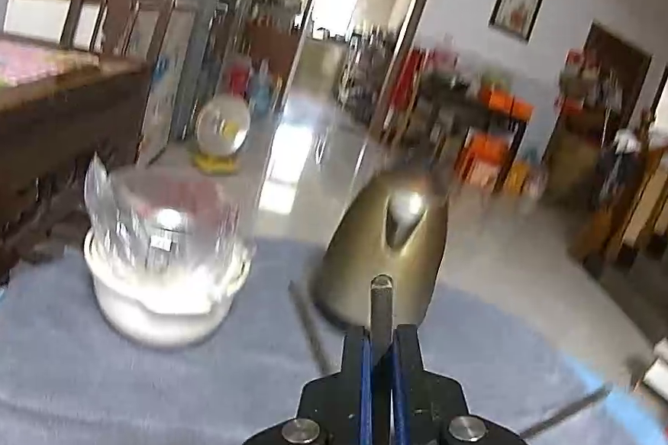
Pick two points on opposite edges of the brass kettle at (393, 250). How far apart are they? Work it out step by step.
Real span ≈ 13.4 cm
Opposite edges: (335, 231), (439, 266)
Apparent span = √((439 - 335)² + (266 - 231)²) = 110 px
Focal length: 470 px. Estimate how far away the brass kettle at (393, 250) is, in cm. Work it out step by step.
Distance = focal length × real span / apparent span = 470 × 13.4 / 110 = 57.3 cm
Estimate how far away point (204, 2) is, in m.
2.408
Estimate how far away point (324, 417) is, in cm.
9.0
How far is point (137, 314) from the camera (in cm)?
40.1
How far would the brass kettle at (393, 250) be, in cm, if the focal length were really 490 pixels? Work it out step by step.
Distance = focal length × real span / apparent span = 490 × 13.4 / 110 = 59.7 cm
